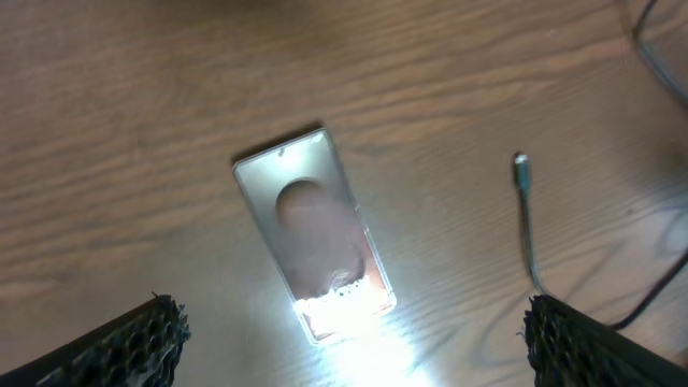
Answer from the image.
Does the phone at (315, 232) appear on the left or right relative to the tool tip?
left
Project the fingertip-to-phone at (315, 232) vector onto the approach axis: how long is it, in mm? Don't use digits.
one hundred seventy-four millimetres
